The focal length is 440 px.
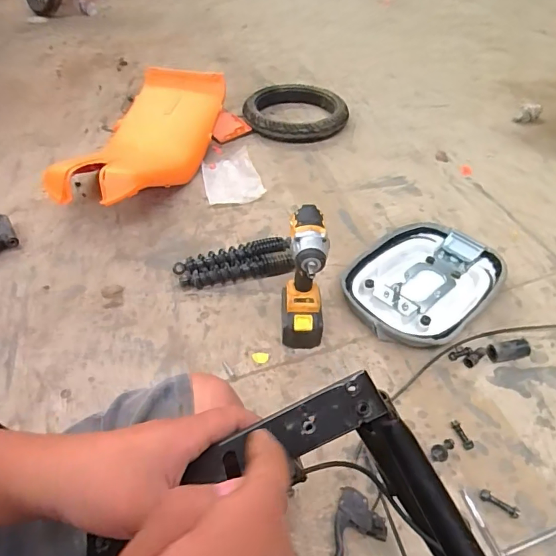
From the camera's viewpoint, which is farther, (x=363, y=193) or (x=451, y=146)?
(x=451, y=146)

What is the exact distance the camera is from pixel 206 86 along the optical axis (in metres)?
1.405

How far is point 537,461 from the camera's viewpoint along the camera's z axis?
72.3 centimetres

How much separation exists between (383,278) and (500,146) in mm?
828

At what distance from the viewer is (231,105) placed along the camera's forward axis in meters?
1.656

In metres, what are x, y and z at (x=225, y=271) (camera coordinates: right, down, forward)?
(-0.119, -0.016, 1.000)

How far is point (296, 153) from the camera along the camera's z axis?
56.61 inches

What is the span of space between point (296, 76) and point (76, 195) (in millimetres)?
1185

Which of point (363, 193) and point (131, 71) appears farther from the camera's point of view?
point (131, 71)

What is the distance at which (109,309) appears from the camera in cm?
93.6

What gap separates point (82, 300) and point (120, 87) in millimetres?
1113

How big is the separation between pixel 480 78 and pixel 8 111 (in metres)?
1.923

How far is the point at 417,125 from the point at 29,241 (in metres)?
1.318

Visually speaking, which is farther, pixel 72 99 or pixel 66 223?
pixel 72 99

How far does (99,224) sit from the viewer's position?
3.791 feet

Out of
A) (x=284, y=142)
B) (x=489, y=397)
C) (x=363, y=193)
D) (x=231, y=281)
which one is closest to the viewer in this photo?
(x=489, y=397)

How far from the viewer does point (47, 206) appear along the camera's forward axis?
1.196m

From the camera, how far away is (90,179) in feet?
4.069

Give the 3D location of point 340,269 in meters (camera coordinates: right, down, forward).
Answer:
(0.146, -0.021, 1.040)

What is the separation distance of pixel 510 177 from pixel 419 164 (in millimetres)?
269

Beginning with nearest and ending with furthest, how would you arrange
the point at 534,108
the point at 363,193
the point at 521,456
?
1. the point at 521,456
2. the point at 363,193
3. the point at 534,108

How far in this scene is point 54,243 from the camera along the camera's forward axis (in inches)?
42.94

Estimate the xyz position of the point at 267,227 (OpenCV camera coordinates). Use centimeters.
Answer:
(-2.9, -13.3, 116.2)
